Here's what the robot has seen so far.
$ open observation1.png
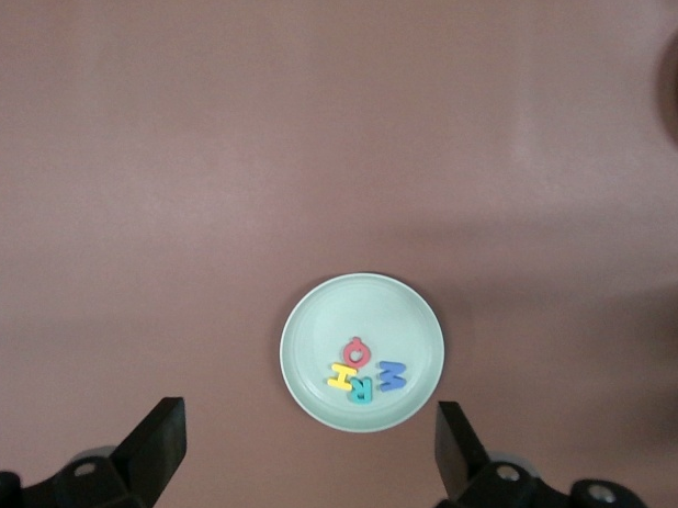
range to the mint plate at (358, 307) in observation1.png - 53.1 cm
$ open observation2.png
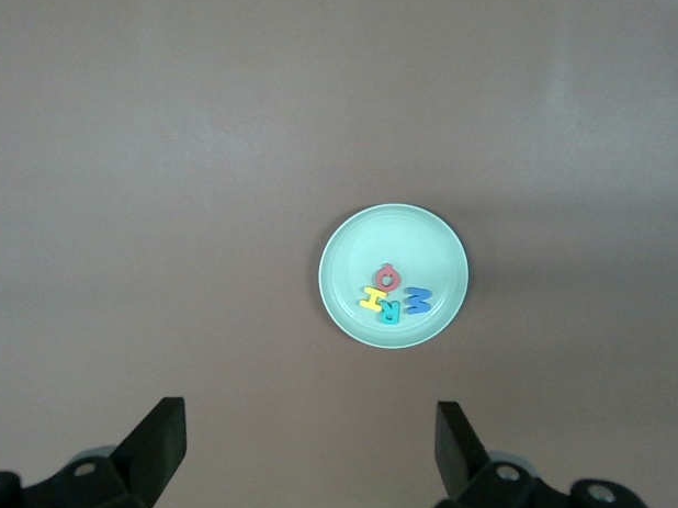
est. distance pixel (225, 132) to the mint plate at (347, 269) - 24.6 cm
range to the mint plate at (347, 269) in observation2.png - 59.2 cm
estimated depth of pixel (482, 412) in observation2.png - 63.0 cm
